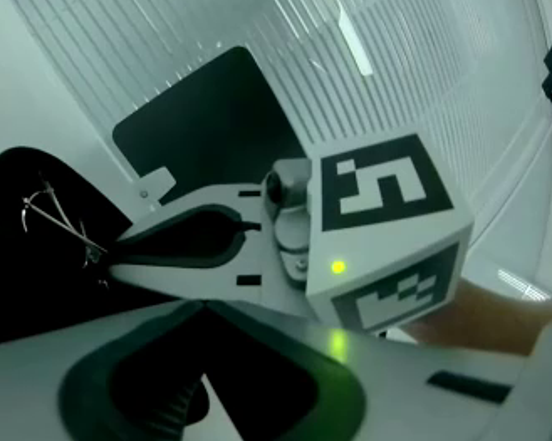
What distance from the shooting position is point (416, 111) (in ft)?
1.764

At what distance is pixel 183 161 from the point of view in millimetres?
322

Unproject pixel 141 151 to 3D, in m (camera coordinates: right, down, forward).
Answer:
(-0.175, -0.090, 0.293)

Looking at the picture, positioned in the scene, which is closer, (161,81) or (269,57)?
(161,81)

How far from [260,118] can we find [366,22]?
310mm

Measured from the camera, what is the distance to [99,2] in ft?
0.702

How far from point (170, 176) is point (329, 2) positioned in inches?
16.06

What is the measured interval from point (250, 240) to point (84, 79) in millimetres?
340

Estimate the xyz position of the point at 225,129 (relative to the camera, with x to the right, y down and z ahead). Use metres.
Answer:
(-0.065, -0.123, 0.327)

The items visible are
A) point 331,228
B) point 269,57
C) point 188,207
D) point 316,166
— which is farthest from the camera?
point 269,57

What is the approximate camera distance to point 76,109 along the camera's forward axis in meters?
0.234

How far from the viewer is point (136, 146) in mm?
288

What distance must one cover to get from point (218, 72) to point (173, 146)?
11.7 centimetres

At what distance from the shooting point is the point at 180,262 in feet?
0.444

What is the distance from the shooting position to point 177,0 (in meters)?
0.262

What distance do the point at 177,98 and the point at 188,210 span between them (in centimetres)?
20.9

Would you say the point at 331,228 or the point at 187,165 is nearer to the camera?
the point at 331,228

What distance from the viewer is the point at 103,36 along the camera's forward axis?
9.37 inches

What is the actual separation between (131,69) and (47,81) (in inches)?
4.84

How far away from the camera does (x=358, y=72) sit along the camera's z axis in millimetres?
440

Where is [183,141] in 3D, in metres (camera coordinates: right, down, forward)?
(-0.120, -0.105, 0.311)

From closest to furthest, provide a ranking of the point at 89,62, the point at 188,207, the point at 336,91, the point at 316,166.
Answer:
the point at 316,166, the point at 188,207, the point at 89,62, the point at 336,91

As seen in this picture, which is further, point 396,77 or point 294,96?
point 396,77
